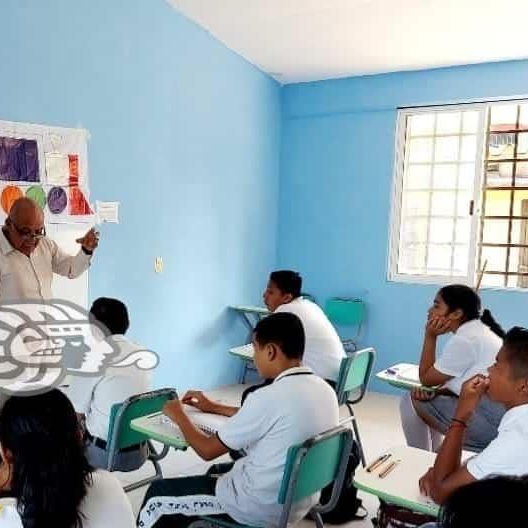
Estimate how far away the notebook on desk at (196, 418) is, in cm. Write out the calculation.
Endpoints: (159, 415), (226, 422)
Physical size ~ 25.5 cm
Apparent size = sqrt((226 - 159)**2 + (422 - 415)**2) = 67 px
Focal length ~ 710 px
Depth = focal length * physical size / apparent size = 710 * 25.5 / 67 = 270.2 cm
